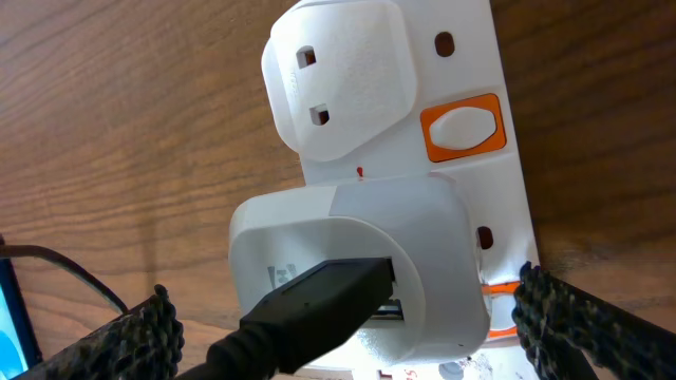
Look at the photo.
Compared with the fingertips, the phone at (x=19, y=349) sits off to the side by 25.9 cm to the left.
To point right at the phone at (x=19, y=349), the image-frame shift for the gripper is down.
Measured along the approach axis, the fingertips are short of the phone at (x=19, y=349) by 12.5 cm.
